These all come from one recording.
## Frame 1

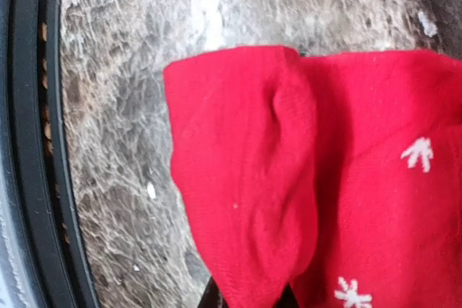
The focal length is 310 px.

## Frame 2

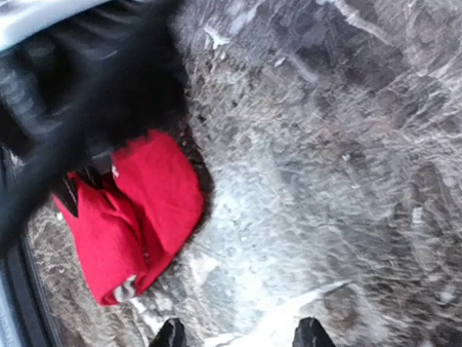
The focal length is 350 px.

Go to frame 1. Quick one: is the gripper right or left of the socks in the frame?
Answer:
left
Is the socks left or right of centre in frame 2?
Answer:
left
